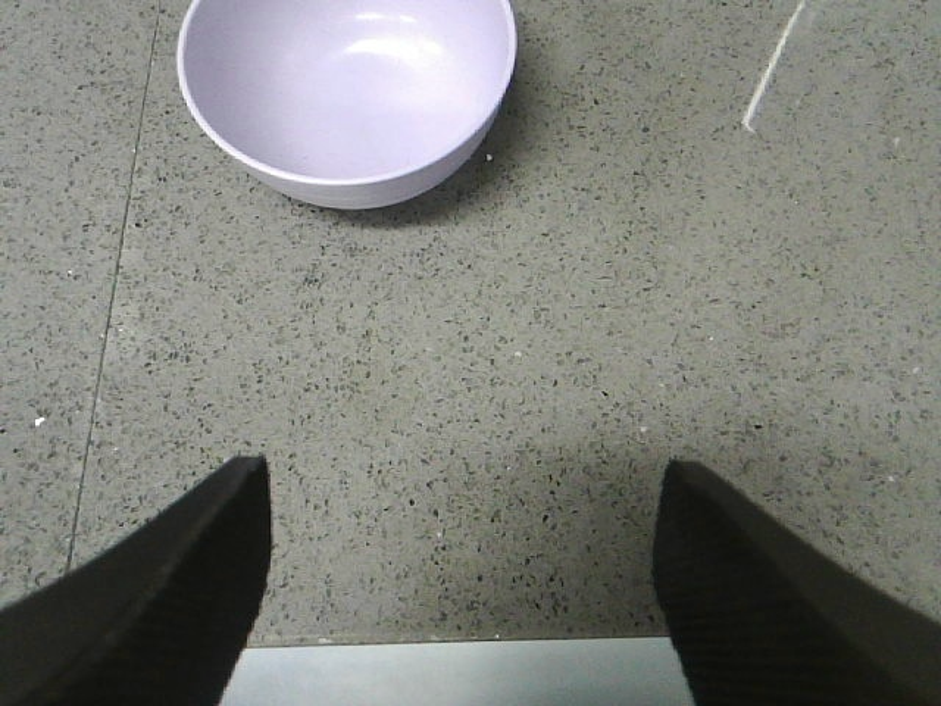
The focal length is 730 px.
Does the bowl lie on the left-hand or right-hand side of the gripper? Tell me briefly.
To reach the bowl, the hand has to go left.
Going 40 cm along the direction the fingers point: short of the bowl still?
No.
